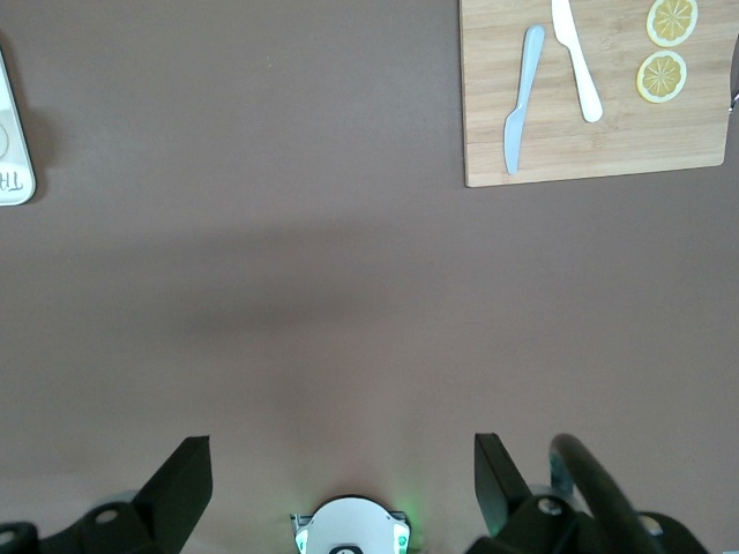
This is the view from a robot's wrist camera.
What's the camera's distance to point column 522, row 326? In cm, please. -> 64.6 cm.
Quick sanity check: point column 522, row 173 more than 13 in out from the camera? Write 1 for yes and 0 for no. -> 1
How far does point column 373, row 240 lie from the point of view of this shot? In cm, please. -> 61.3 cm.
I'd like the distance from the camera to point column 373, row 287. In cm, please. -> 63.1 cm.
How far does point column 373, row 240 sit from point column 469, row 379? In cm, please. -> 25.4 cm.
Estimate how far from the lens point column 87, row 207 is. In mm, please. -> 601 mm.
